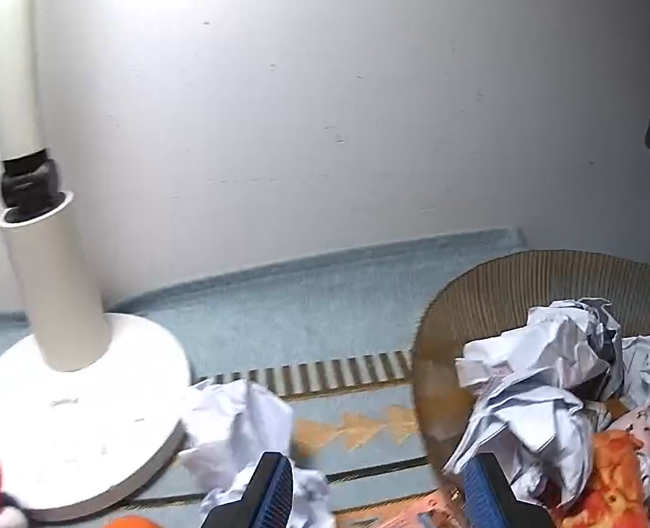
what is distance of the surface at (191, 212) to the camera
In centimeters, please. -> 31.3
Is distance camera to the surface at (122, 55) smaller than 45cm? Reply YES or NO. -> YES
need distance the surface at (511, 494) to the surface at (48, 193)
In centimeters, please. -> 24.9
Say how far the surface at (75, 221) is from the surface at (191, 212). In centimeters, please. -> 9.0
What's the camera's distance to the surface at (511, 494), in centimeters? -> 8.7
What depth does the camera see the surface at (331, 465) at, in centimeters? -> 22.2
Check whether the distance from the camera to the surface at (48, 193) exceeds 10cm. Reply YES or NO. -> YES
